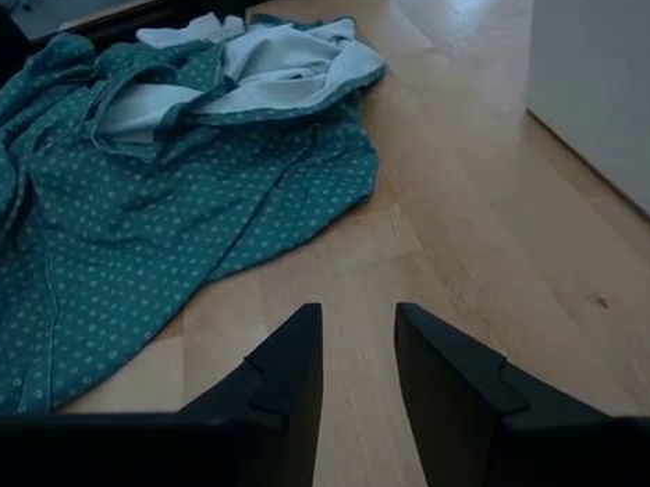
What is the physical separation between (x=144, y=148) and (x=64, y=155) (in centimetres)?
5.1

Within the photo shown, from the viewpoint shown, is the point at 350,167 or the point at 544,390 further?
the point at 350,167

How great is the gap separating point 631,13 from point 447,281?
0.454 ft

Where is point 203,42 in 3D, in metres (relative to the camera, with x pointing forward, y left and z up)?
(0.334, 0.091, 0.150)

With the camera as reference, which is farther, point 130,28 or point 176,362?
point 130,28

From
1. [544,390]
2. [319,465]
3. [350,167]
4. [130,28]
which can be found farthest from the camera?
[130,28]

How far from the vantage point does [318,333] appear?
0.287 feet

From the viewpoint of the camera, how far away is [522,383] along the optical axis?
6.7cm

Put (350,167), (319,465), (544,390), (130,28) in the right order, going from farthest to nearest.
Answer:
(130,28) > (350,167) > (319,465) > (544,390)

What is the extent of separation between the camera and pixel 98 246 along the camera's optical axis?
26.4 cm

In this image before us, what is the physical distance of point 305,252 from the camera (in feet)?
0.81

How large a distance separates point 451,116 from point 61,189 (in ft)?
0.82

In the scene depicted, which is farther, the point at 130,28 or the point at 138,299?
the point at 130,28

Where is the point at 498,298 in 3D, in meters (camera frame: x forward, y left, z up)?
(0.204, -0.078, -0.025)

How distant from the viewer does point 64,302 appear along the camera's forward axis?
0.24 m

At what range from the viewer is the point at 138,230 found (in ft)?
0.84

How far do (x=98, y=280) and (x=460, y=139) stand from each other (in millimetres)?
232

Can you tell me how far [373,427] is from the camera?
17.6cm

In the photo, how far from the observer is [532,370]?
0.18 m

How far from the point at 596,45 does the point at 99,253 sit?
0.937ft

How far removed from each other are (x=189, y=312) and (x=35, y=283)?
10.0 cm

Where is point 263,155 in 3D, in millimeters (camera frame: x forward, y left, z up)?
(277, 38, 54)

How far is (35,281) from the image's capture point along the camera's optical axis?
0.26 meters
